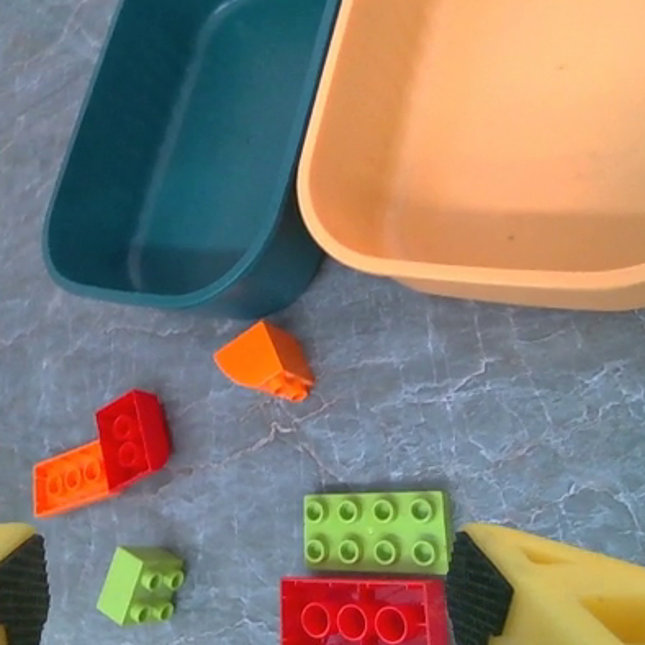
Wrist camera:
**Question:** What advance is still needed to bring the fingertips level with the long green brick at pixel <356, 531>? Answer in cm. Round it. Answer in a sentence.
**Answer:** The forward offset of the long green brick at pixel <356, 531> from the gripper's fingertips along the gripper's axis is 13 cm.

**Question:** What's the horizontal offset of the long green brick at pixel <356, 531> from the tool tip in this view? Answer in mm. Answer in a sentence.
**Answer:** To line the gripper up with the long green brick at pixel <356, 531>, it needs to move 47 mm right.

